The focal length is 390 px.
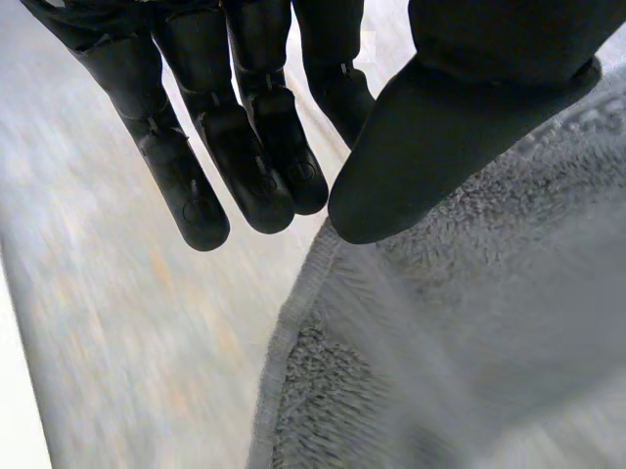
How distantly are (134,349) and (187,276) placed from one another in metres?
0.126

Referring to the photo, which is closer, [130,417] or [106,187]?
[130,417]

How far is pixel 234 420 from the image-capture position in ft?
1.677

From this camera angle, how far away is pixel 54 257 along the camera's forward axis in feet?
1.973

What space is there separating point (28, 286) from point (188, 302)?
0.254 m

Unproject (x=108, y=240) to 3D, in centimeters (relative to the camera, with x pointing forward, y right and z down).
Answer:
(60.9, -32.8, 0.5)

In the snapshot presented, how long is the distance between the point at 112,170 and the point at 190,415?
421mm

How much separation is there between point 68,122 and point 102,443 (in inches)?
21.30

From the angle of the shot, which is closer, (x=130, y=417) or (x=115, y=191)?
(x=130, y=417)

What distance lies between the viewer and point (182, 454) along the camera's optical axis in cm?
49.9

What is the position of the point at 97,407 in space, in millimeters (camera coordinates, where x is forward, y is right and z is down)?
(522, -297, 234)

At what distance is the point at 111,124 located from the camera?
0.684 m

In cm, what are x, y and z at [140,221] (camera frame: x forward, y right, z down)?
(61.9, -28.1, -2.7)

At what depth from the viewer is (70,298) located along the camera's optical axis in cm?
57.8

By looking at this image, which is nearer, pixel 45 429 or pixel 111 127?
pixel 45 429

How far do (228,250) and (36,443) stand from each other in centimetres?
35.0

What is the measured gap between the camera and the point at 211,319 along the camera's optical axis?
0.560 m

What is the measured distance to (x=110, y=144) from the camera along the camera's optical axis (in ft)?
2.200

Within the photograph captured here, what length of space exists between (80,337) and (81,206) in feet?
0.707

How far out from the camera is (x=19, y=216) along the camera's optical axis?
0.628 m

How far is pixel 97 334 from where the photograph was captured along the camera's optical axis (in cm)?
55.8
